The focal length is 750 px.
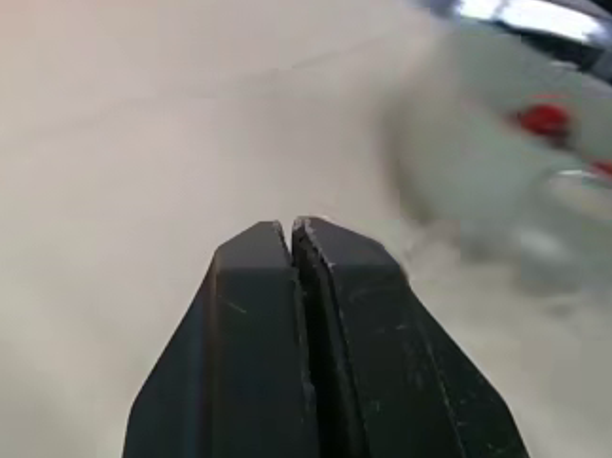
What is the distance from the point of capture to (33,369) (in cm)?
21.8

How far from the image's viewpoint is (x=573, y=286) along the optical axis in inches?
15.73

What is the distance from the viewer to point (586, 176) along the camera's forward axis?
0.354 m

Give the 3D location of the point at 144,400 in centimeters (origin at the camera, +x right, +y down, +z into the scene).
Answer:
(-1.4, 1.5, 6.6)

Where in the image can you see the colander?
[465,161]

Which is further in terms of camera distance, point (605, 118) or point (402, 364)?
point (605, 118)

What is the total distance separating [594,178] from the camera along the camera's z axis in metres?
0.355

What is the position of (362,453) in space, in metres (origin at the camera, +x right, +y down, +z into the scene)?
(0.004, 0.018, 0.061)

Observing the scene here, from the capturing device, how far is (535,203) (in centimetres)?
36.4

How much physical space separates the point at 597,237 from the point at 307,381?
1.101 feet

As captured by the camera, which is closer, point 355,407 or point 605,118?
point 355,407

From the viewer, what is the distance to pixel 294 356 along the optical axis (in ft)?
0.219

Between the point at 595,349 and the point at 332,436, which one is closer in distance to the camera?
the point at 332,436

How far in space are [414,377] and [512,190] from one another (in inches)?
12.20

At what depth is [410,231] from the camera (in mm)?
391

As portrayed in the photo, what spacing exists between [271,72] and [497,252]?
0.169m

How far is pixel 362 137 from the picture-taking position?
0.443m

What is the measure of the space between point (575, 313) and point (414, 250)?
10.3 centimetres
